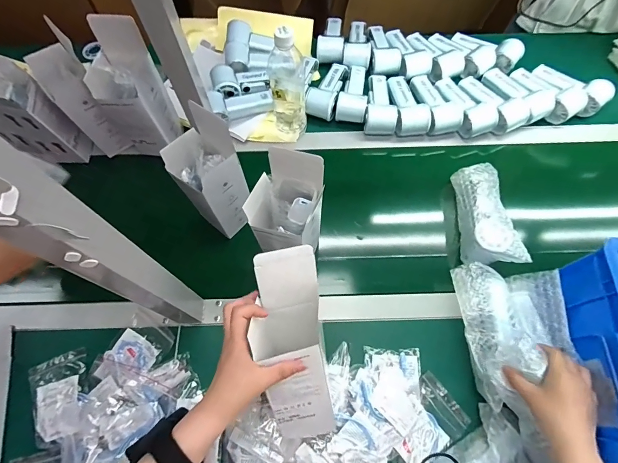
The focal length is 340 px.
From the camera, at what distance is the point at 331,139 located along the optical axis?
0.706 metres

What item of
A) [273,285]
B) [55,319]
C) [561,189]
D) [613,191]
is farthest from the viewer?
[561,189]

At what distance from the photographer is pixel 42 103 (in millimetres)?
568

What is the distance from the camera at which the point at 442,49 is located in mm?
749

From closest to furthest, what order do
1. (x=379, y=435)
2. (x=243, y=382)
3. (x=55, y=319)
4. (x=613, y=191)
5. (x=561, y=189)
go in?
(x=243, y=382), (x=379, y=435), (x=55, y=319), (x=613, y=191), (x=561, y=189)

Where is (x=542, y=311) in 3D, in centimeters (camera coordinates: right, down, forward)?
(33.8, 11.5, 49.1)

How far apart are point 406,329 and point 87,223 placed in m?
0.471

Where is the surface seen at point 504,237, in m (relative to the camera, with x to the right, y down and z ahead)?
(0.318, 0.009, 0.553)

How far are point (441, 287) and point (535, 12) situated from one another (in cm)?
73.4

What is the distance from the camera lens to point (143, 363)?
20.78 inches

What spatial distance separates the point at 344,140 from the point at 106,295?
565 mm

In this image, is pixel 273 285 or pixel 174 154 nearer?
pixel 273 285

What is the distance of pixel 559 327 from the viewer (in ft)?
1.548

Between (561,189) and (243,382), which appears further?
(561,189)

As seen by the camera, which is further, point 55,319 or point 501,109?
point 501,109

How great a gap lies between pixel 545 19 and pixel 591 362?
2.629ft

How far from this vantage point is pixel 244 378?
0.355 metres

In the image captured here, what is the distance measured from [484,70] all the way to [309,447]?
2.591 ft

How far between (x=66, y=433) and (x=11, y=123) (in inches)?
20.14

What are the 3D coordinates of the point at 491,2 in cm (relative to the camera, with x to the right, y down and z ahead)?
(57.9, -72.8, 107.8)

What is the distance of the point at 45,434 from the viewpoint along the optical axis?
0.484 metres

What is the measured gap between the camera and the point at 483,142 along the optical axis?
71.4 centimetres

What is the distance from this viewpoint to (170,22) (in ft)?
1.479
